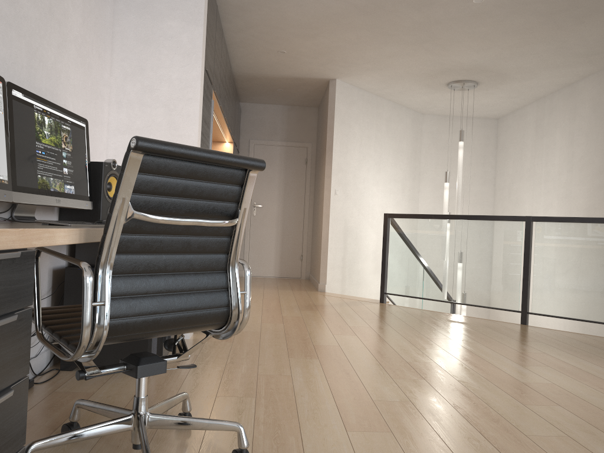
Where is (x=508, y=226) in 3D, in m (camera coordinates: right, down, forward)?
(1.96, 0.00, 4.96)

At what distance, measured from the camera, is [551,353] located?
3649 millimetres

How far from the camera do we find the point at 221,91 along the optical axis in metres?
4.99

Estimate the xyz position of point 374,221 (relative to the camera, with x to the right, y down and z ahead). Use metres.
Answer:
(1.02, -0.07, 7.36)

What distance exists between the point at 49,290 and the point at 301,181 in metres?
5.73

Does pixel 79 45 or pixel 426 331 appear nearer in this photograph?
pixel 79 45

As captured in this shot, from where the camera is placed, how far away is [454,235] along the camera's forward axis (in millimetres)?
5313

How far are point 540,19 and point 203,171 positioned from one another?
4152mm

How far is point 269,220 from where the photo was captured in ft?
26.7

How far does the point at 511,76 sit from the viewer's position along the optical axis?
6186 mm

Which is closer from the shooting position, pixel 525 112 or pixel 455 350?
pixel 455 350

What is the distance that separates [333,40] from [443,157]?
367 centimetres

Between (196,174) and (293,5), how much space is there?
3472 millimetres

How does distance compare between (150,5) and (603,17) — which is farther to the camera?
(603,17)

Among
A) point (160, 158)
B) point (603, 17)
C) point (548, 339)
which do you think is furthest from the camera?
point (603, 17)

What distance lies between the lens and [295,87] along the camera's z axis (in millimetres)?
7112

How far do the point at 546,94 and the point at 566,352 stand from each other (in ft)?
14.2

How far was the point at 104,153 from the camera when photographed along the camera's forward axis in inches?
136

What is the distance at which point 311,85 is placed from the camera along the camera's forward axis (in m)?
6.96

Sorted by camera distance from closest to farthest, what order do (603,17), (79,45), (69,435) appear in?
(69,435) < (79,45) < (603,17)

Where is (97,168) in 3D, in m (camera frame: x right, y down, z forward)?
(-1.06, -0.30, 2.71)

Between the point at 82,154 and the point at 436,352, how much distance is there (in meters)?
2.48

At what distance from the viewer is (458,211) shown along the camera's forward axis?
252 inches
